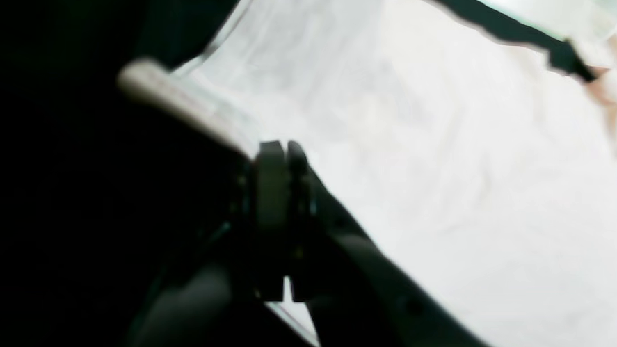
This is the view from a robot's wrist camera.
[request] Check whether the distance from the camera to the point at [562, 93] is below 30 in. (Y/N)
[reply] Y
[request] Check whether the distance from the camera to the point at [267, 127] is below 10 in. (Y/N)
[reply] N
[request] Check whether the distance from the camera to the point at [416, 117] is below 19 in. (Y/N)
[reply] Y
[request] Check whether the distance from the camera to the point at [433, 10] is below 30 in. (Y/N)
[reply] Y
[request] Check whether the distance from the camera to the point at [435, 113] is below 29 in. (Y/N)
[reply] Y
